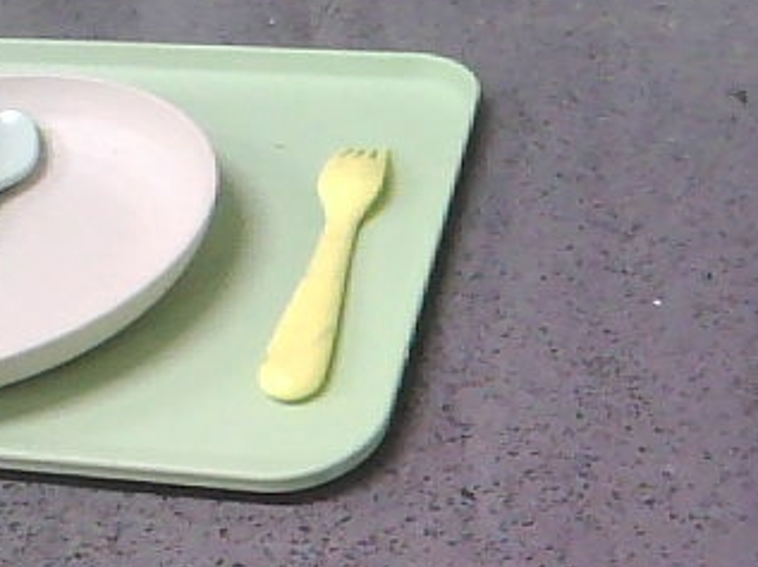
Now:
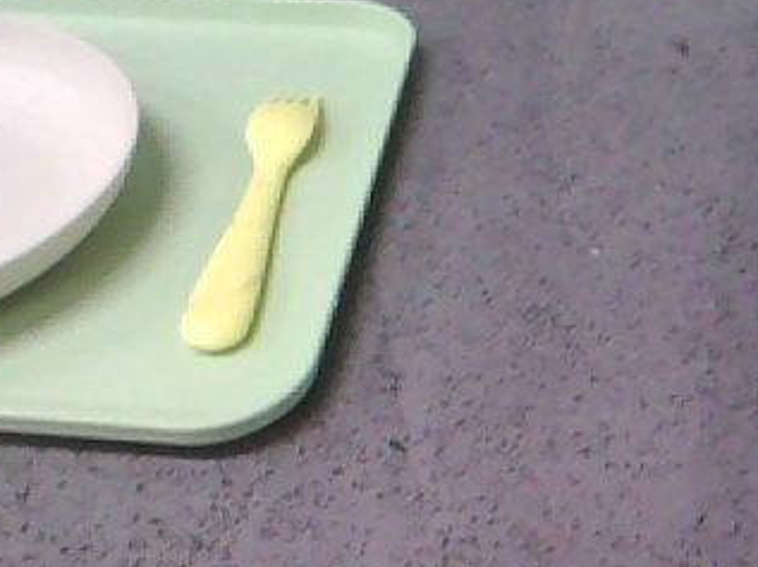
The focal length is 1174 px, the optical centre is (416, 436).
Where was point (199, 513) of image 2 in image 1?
[279, 557]
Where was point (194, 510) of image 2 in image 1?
[275, 555]
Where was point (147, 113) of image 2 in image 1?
[224, 167]
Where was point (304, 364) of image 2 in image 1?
[377, 414]
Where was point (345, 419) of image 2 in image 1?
[417, 468]
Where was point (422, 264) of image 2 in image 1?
[489, 314]
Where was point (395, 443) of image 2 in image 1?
[466, 492]
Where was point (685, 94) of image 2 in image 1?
[744, 144]
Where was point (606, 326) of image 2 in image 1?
[669, 377]
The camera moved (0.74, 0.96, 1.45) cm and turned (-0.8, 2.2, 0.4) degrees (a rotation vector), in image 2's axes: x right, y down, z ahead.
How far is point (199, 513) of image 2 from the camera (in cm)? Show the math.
In image 1: (279, 557)
Lens distortion: small
Without the rotation = (279, 557) rotated by (0.8, -2.2, -0.4) degrees = (234, 542)
Shift in x = 234 - 199 = 35 px
Pixels from centre = 234 - 416 = -182 px
Depth = (focal length × move right - pixels from centre × move ahead) / shift = (1174 × 0.74 - (-182) × 1.45) / 35 = (868.76 - (-263.9)) / 35 = 1132.66 / 35 = 32.4 cm
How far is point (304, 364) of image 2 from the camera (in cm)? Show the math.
In image 1: (377, 414)
Lens distortion: small
Without the rotation = (377, 414) rotated by (0.8, -2.2, -0.4) degrees = (332, 398)
Shift in y = 398 - 364 = 34 px
Pixels from centre = 398 - 436 = -38 px
Depth = (focal length × move down - pixels from centre × move ahead) / shift = (1174 × 0.96 - (-38) × 1.45) / 34 = (1127.04 - (-55.1)) / 34 = 1182.14 / 34 = 34.8 cm
